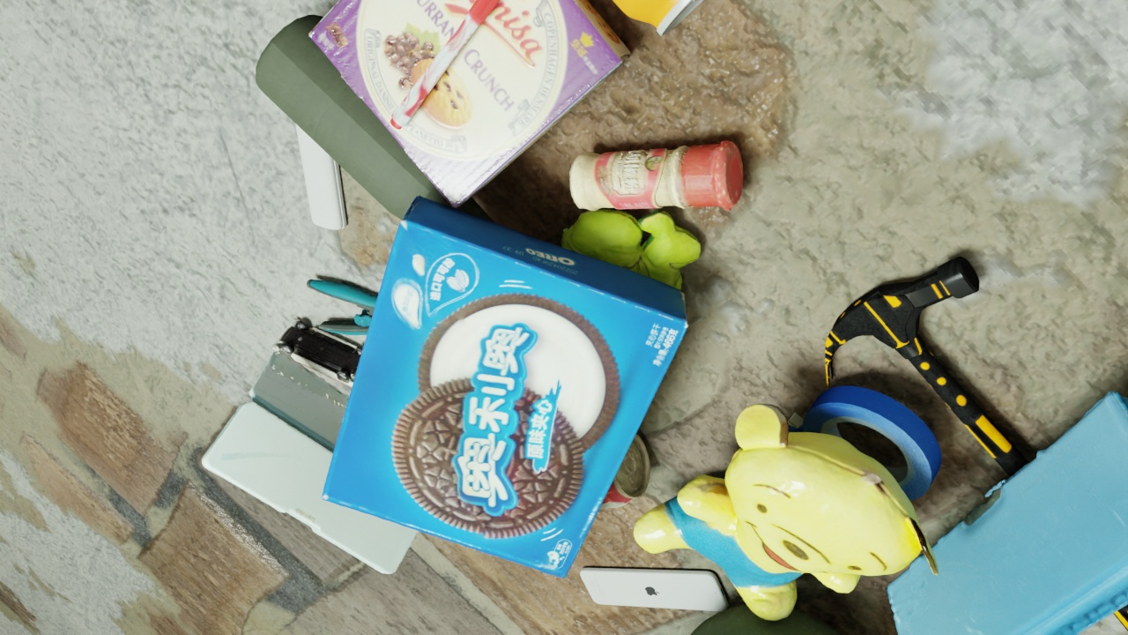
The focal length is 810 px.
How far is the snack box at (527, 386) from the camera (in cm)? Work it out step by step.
Edges: (553, 244), (450, 541)
Physical span ~ 22.3 cm
Apparent span = sqrt((553 - 450)**2 + (541 - 244)**2) = 314 px
Distance = focal length * physical span / apparent span = 810 * 22.3 / 314 = 57.5 cm
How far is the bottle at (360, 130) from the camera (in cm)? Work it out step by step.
Edges: (276, 34), (402, 216)
Physical span ~ 16.1 cm
Apparent span = sqrt((402 - 276)**2 + (216 - 34)**2) = 221 px
Distance = focal length * physical span / apparent span = 810 * 16.1 / 221 = 59.0 cm
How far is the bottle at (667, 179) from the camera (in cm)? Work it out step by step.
Edges: (569, 175), (743, 175)
Physical span ~ 11.3 cm
Apparent span = 743 - 569 = 174 px
Distance = focal length * physical span / apparent span = 810 * 11.3 / 174 = 52.6 cm
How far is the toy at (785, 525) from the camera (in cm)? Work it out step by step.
Edges: (635, 525), (936, 573)
Physical span ~ 21.8 cm
Apparent span = sqrt((936 - 635)**2 + (573 - 525)**2) = 305 px
Distance = focal length * physical span / apparent span = 810 * 21.8 / 305 = 57.9 cm
